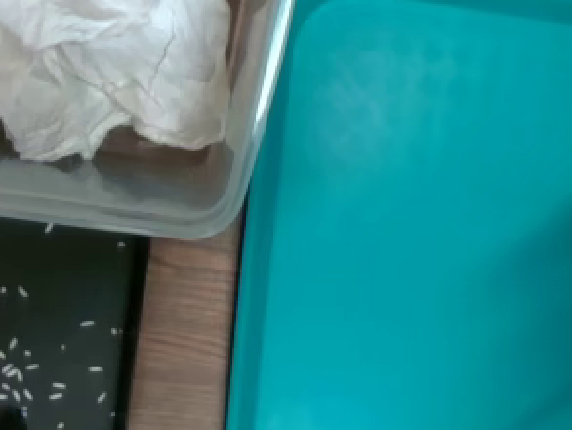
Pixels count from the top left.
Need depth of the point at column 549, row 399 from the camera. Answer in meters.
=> around 0.38 m
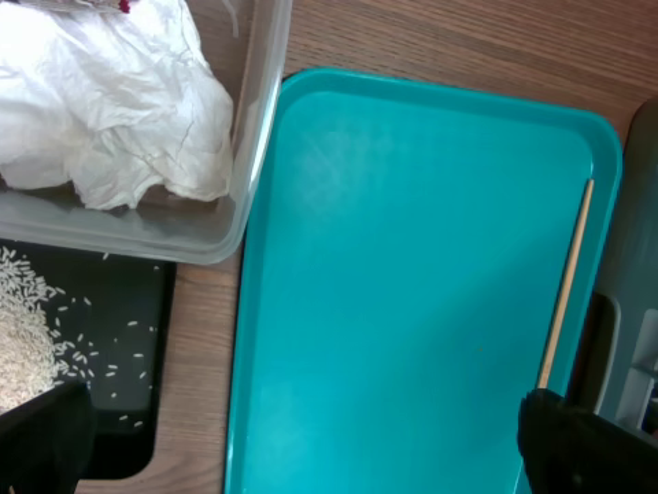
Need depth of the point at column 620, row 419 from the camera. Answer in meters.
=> around 0.38 m
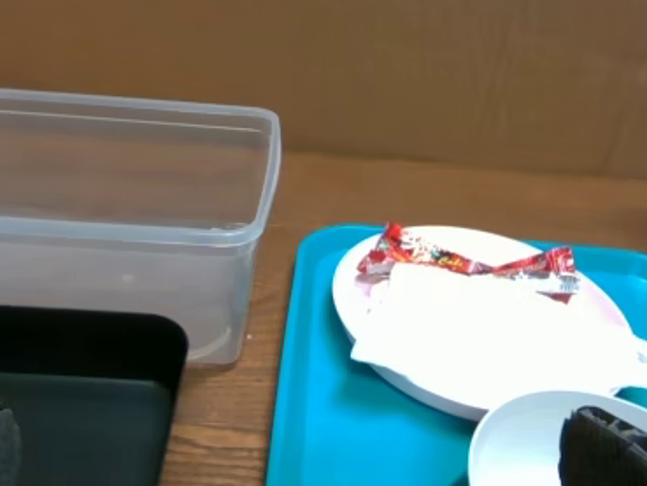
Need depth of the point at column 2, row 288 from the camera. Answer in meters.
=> around 0.29 m
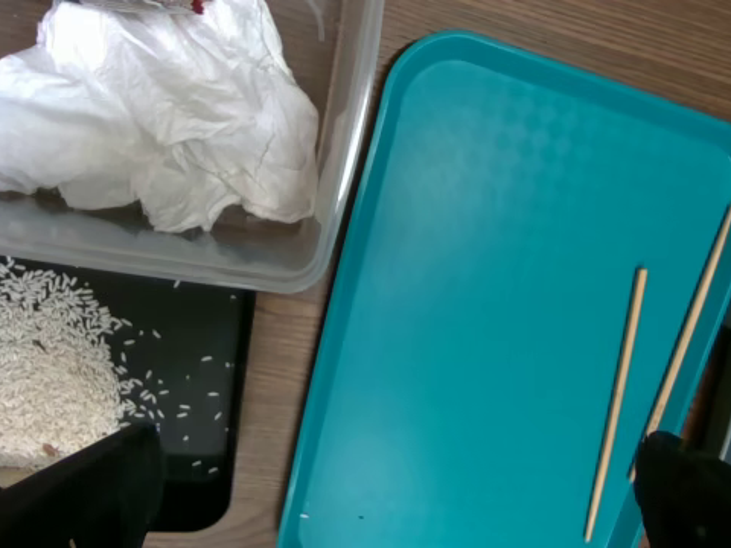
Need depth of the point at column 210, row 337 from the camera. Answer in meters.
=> around 0.34 m
